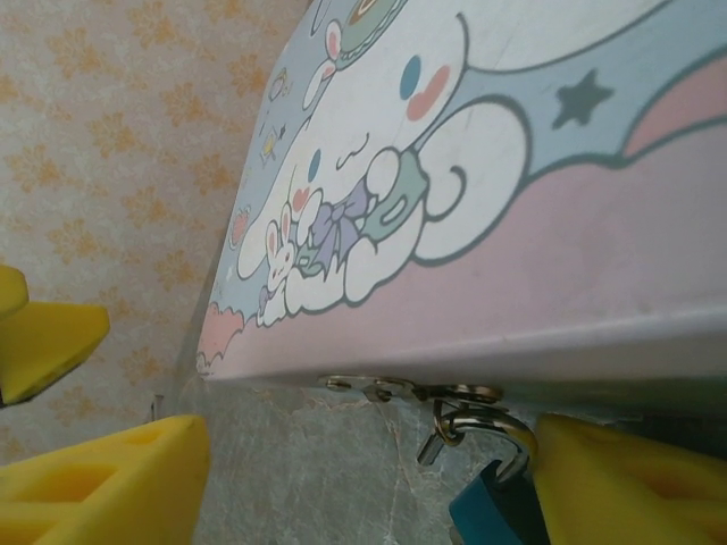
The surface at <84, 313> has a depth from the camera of 24.2 centimetres.
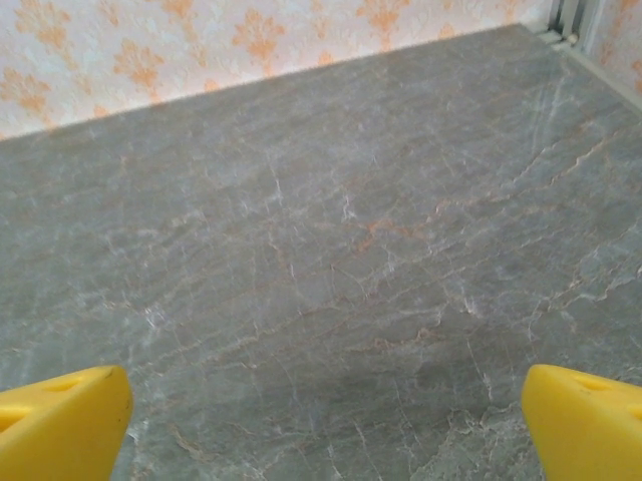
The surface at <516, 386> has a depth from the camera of 17.7 centimetres.
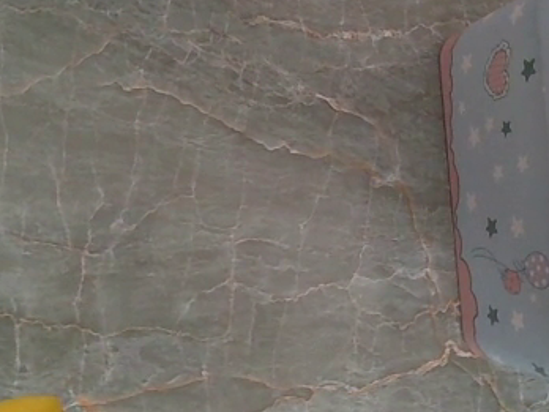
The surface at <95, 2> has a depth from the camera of 19.9 centimetres.
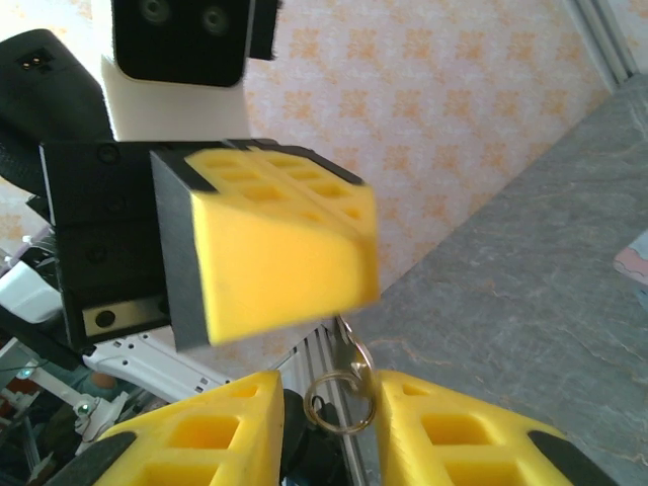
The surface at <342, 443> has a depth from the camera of 53.1 centimetres.
